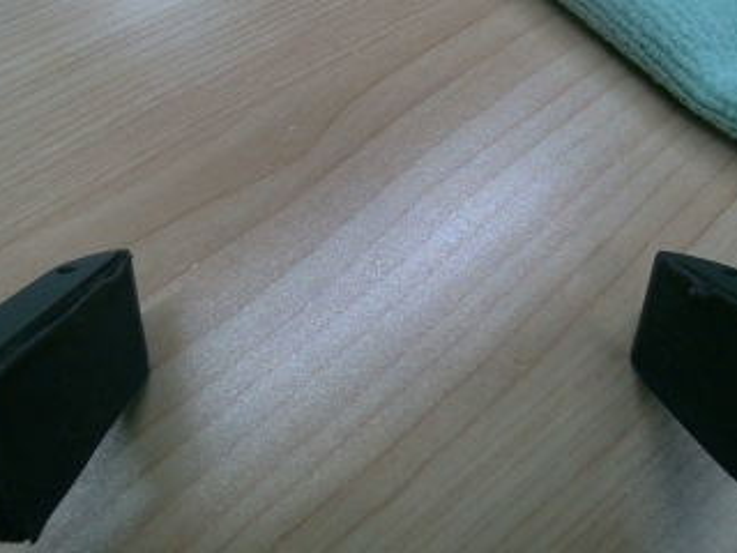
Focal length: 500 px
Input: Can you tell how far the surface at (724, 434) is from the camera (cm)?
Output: 7.0 cm.
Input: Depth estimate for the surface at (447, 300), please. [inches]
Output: 4.0 in.
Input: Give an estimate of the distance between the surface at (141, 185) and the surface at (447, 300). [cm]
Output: 7.2 cm.
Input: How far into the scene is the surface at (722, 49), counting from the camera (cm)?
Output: 12.2 cm.
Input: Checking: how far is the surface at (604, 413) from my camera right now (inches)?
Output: 3.7 in.
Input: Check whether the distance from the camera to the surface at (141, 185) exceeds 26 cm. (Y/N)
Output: N.
